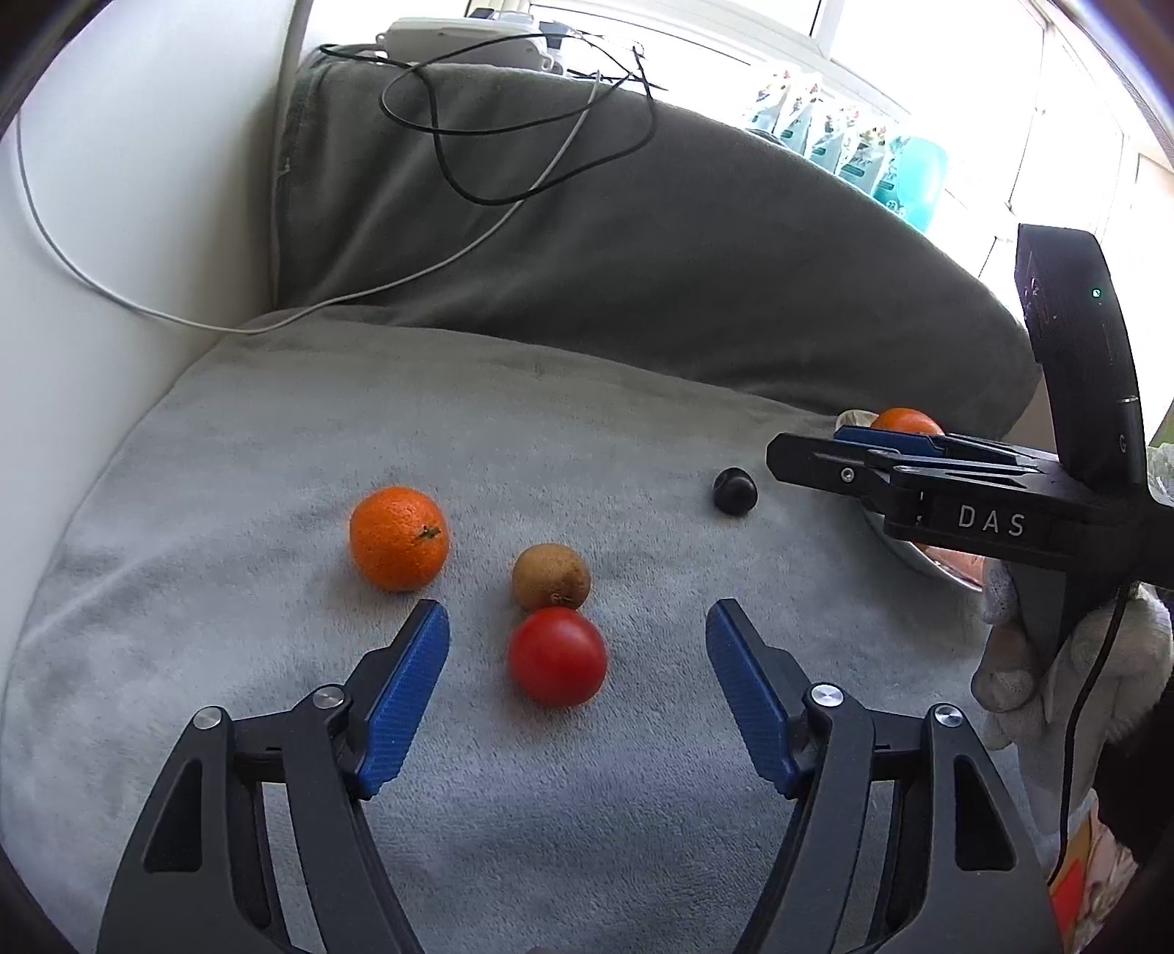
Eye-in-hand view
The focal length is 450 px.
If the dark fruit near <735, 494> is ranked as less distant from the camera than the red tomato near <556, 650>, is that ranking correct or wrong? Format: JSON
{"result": "wrong"}

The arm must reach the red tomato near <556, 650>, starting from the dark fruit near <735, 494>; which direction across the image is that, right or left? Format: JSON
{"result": "left"}

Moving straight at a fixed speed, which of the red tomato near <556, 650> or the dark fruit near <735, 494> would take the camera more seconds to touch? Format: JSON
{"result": "the dark fruit"}

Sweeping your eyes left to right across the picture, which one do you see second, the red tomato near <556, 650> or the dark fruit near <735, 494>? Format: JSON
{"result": "the dark fruit"}

